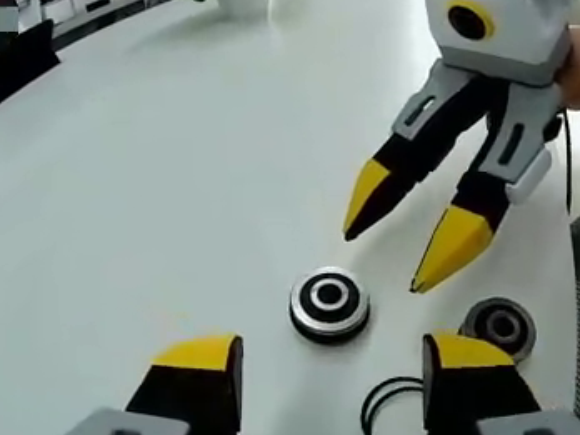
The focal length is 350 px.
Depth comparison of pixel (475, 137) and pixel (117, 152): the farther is pixel (117, 152).
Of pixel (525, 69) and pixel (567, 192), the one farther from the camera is pixel (567, 192).
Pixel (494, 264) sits 202 millimeters from the camera.
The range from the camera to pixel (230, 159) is 314 millimeters.
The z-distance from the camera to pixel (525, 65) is 136 millimeters.
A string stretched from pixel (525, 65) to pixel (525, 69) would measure 2 millimeters.
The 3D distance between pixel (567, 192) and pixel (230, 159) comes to 301 millimeters.
